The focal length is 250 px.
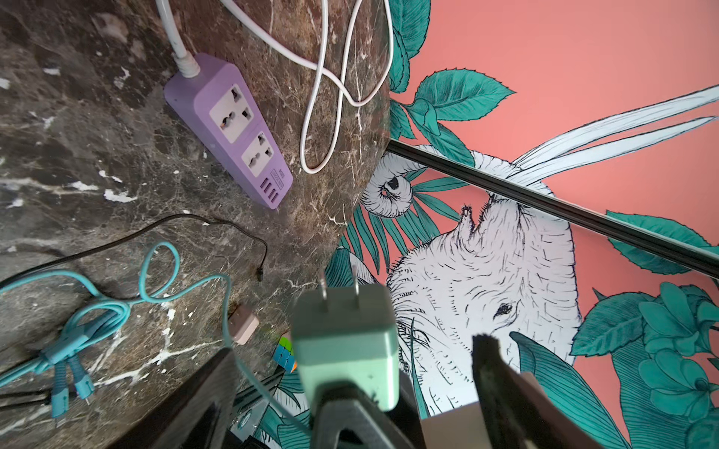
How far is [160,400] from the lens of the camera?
12.08 inches

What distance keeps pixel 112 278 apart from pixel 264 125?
174 millimetres

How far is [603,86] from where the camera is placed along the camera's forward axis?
445mm

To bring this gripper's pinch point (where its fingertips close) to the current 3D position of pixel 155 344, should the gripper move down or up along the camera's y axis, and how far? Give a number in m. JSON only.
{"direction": "down", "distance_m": 0.075}

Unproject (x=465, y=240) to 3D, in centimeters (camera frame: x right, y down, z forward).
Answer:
(33.9, 6.2, 76.2)

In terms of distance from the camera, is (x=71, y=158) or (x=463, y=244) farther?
(x=463, y=244)

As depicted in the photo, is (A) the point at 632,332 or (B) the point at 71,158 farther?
(A) the point at 632,332

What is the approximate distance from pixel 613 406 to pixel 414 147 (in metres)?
0.794

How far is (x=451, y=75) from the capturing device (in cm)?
56.0

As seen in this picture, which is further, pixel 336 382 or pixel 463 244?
pixel 463 244

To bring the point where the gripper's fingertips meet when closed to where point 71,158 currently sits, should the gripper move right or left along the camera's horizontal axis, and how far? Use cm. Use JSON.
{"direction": "left", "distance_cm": 17.2}

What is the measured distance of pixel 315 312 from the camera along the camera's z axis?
0.327 ft

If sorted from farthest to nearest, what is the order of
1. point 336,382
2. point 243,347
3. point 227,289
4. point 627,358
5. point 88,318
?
point 627,358
point 243,347
point 227,289
point 88,318
point 336,382

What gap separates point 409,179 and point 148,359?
29.88 inches

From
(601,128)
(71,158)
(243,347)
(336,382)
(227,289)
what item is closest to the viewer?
(336,382)

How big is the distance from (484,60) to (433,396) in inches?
29.18

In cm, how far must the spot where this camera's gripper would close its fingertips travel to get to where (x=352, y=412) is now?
2.1

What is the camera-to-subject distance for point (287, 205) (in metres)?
0.402

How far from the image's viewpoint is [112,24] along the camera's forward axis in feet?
0.484

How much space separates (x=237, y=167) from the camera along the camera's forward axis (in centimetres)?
23.8

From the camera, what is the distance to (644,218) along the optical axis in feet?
2.127

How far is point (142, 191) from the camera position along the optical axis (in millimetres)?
198

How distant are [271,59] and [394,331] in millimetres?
276

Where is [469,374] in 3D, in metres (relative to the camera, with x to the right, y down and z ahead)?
(0.300, 0.379, 0.650)

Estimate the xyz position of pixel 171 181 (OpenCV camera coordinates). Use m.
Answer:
(-0.155, -0.029, 0.215)

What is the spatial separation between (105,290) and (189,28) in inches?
7.89

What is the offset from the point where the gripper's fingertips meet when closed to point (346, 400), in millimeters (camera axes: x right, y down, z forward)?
(-3, 16, 3)
